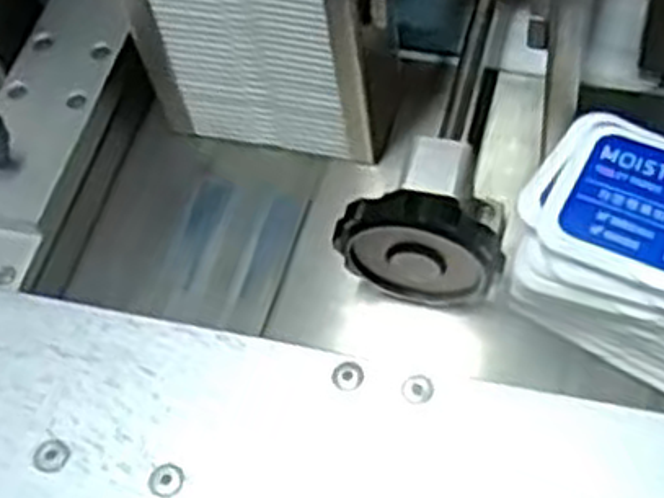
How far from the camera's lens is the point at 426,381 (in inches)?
18.47

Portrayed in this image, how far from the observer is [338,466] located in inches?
18.16

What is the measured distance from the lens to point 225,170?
1.943ft

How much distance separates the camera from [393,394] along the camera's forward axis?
1.547 ft

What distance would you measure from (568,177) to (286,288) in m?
0.155

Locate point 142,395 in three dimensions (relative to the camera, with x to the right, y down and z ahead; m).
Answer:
(-0.078, 0.061, 0.479)

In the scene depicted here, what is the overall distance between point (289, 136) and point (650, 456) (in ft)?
0.827

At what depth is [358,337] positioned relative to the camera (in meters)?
0.542

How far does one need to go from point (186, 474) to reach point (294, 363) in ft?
0.207

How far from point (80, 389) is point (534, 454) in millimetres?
192

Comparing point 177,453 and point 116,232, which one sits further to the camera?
point 116,232

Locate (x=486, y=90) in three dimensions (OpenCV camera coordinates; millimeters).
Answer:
(87, -88, 619)

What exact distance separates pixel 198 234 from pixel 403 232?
0.122 metres

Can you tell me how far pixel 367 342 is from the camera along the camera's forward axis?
540 mm

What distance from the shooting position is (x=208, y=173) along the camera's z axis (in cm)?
59.1

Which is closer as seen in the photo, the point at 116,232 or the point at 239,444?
the point at 239,444

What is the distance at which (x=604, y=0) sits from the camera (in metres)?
0.611

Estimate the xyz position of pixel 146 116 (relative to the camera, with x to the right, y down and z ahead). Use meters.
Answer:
(-0.098, -0.071, 0.610)

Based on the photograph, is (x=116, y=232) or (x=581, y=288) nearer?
(x=581, y=288)

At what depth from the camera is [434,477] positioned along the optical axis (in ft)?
1.493

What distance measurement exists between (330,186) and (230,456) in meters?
0.169
